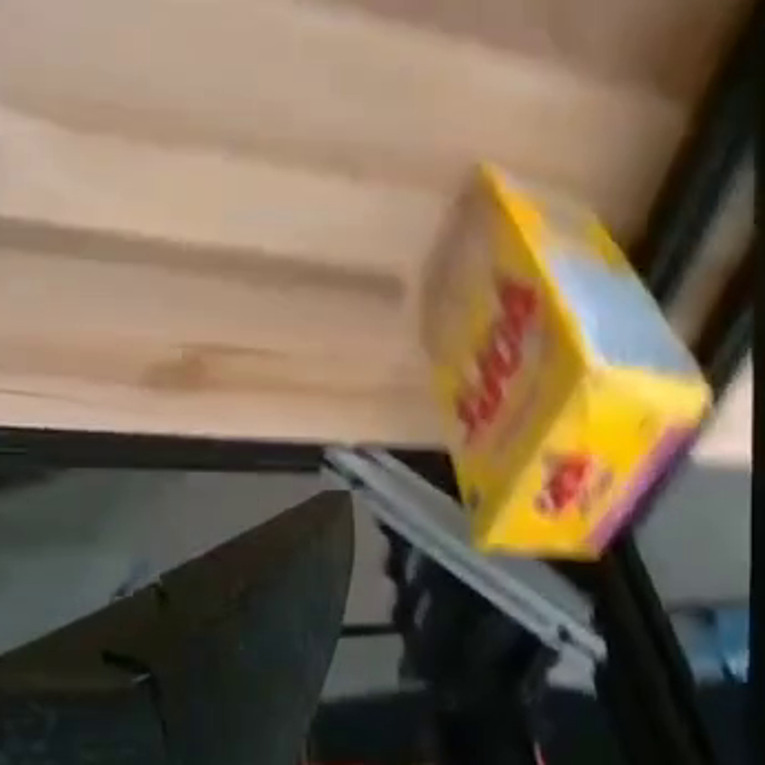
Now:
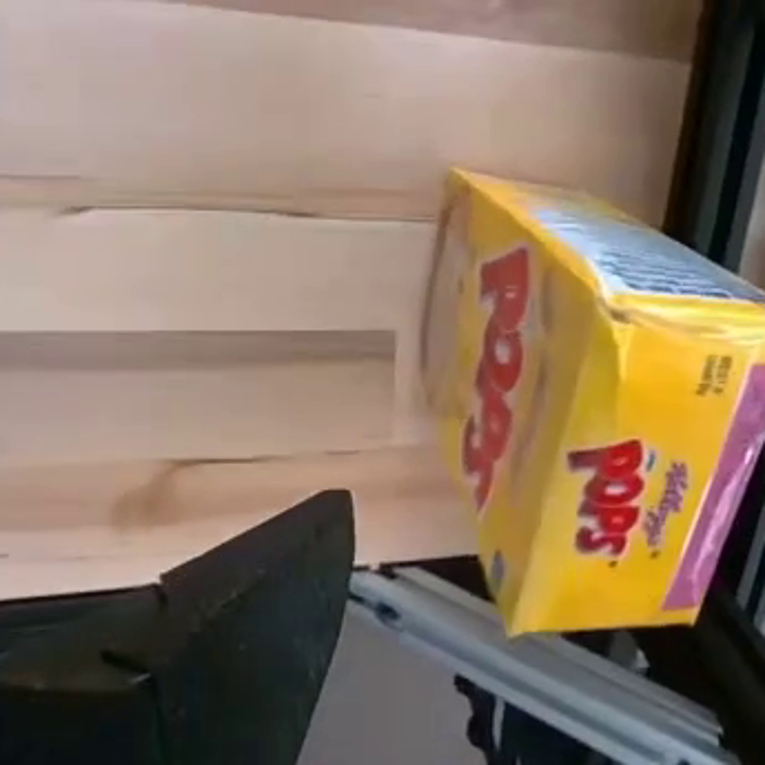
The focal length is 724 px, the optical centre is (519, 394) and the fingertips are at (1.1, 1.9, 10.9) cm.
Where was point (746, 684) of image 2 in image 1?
[622, 593]
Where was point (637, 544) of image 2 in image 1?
[572, 511]
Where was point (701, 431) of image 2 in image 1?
[627, 457]
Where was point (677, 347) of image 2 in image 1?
[626, 408]
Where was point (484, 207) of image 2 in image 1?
[506, 225]
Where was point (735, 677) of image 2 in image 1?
[614, 585]
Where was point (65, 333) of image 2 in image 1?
[135, 238]
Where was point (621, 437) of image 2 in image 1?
[579, 452]
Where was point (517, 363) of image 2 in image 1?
[514, 365]
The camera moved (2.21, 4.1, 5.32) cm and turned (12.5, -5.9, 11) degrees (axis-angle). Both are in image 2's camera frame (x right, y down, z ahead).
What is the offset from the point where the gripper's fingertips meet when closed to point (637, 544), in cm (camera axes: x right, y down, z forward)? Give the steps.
In image 1: (572, 511)
Lens distortion: small
With the camera's turn undone = (572, 511) rotated by (-12.5, 5.9, -11) degrees = (692, 663)
Disparity in y = 663 - 544 = 119 px
Pixels from centre = 663 - 394 = 269 px
Depth = (focal length · move down - pixels from centre · move ahead) / disparity = (724 · 4.1 - 269 · 5.32) / 119 = (2968.4 - 1431.08) / 119 = 1537.32 / 119 = 12.9 cm
Right of the camera = (x - centre x) · depth / focal length = (637 - 519) · 12.9 / 724 = 2.1 cm
Down from the camera = (y - centre y) · depth / focal length = (544 - 394) · 12.9 / 724 = 2.7 cm
From the fingertips = (right, down, depth) - fingertips = (2.1, 2.7, 12.9) - (1.1, 1.9, 10.9) = (1.0, 0.8, 2.0) cm
If I closed now, would that point be between the fingertips? no
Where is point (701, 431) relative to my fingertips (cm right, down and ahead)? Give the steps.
In image 1: (627, 457)
Lens distortion: small
With the camera's turn undone = (627, 457) rotated by (-12.5, 5.9, -11) degrees = (737, 593)
Disparity in y = 593 - 431 = 162 px
Pixels from centre = 593 - 394 = 199 px
Depth = (focal length · move down - pixels from centre · move ahead) / disparity = (724 · 4.1 - 199 · 5.32) / 162 = (2968.4 - 1058.68) / 162 = 1909.72 / 162 = 11.8 cm
Right of the camera = (x - centre x) · depth / focal length = (701 - 519) · 11.8 / 724 = 3.0 cm
Down from the camera = (y - centre y) · depth / focal length = (431 - 394) · 11.8 / 724 = 0.6 cm
From the fingertips = (right, down, depth) - fingertips = (3.0, 0.6, 11.8) - (1.1, 1.9, 10.9) = (1.9, -1.3, 0.9) cm
If I closed now, would that point be between the fingertips? maybe
